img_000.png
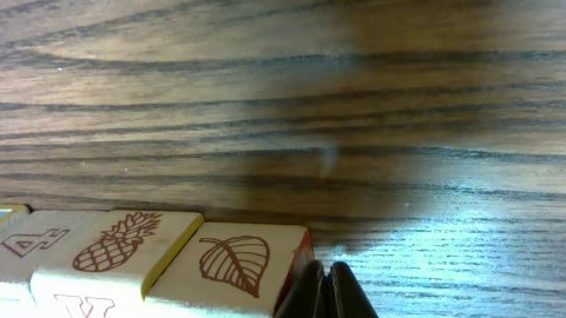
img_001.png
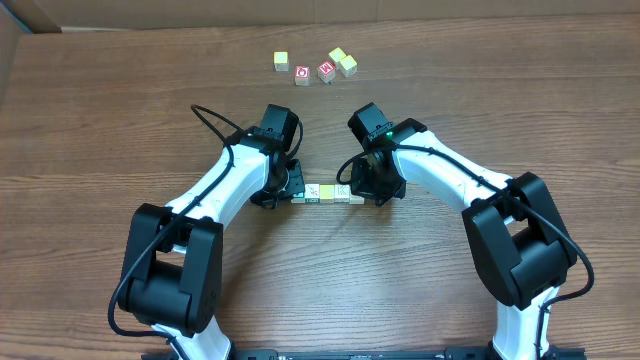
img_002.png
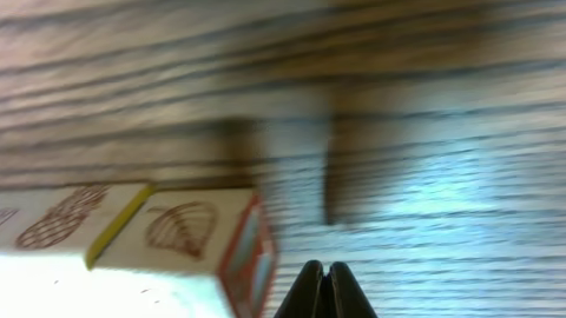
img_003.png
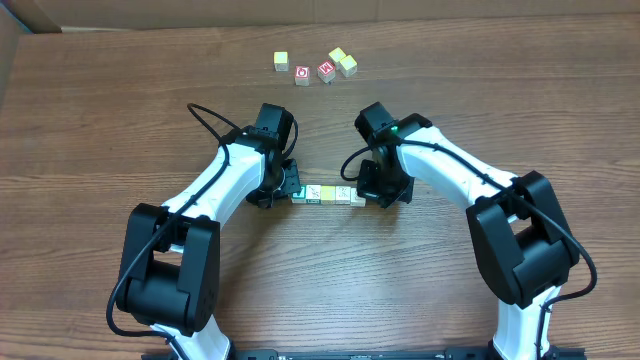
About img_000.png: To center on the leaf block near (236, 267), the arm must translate left.
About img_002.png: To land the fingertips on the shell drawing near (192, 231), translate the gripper 31 mm left, 14 mm up and 1 mm forward.
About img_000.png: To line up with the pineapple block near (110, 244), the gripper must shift left.
